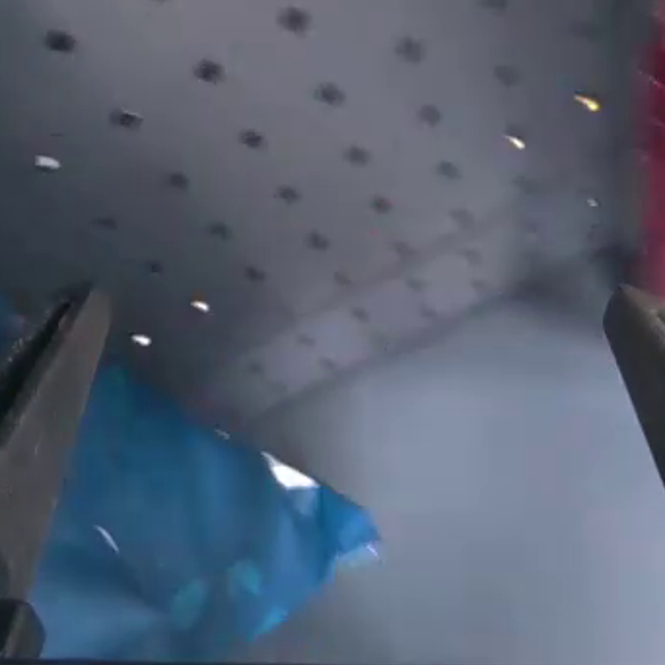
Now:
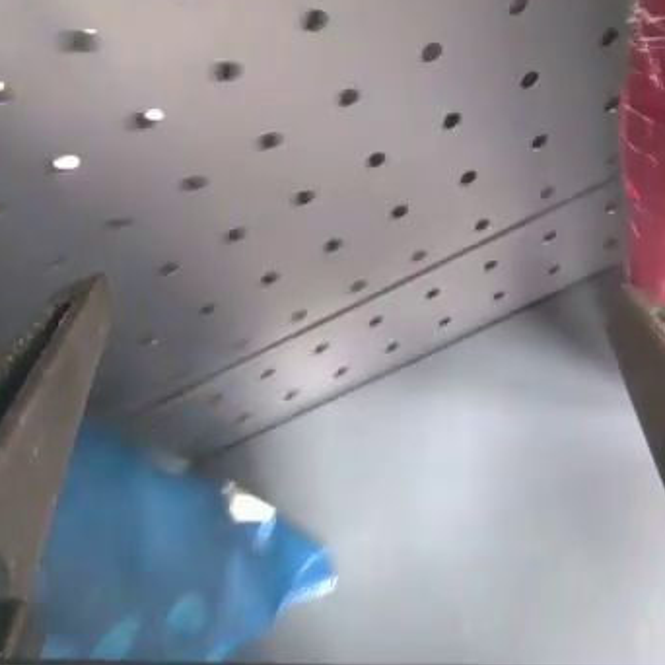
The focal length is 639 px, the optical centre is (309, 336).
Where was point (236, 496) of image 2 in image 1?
[274, 464]
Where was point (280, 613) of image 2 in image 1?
[329, 578]
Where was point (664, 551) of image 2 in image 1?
out of view
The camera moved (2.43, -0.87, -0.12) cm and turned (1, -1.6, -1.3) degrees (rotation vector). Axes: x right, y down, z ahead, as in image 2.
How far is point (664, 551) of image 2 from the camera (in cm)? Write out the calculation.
Same point in image 1: out of view, so can't triangulate
Depth by eye ≈ 21.6 cm
